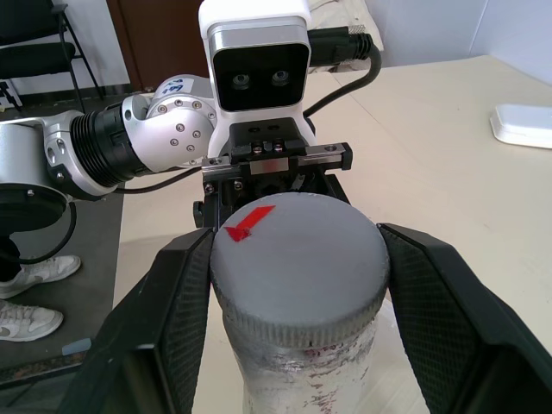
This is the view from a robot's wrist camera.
[request] Before I do anything, I need to know how wide the grey lid at 302,284 is. Say it as you would aloud.
[reply] five centimetres
[request] What is the depth value of the grey lid at 302,284? Say it as you would aloud.
[reply] eight centimetres
